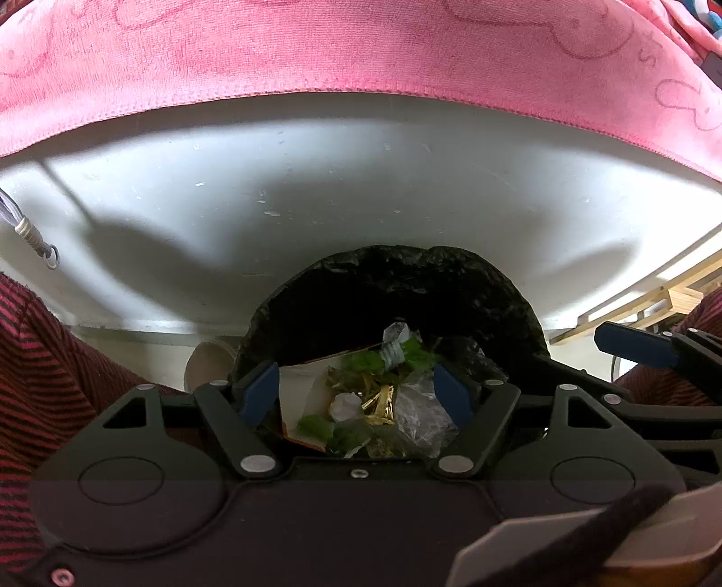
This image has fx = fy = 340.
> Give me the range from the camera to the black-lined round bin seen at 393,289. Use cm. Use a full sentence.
Along the camera's viewing axis, the black-lined round bin seen at 393,289 is 35.2 centimeters out.
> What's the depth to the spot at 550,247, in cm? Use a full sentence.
Relative to the camera, the spot at 550,247 sits at a depth of 35.9 centimeters.
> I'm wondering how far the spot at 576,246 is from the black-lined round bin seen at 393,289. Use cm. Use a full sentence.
A straight line from the black-lined round bin seen at 393,289 to the spot at 576,246 would be 24.3 centimeters long.
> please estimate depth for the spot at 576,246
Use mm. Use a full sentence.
Seen from the camera, the spot at 576,246 lies at a depth of 356 millimeters.
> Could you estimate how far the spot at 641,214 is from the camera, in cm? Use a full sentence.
The z-distance from the camera to the spot at 641,214 is 29.3 centimeters.
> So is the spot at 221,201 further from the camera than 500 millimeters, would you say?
no
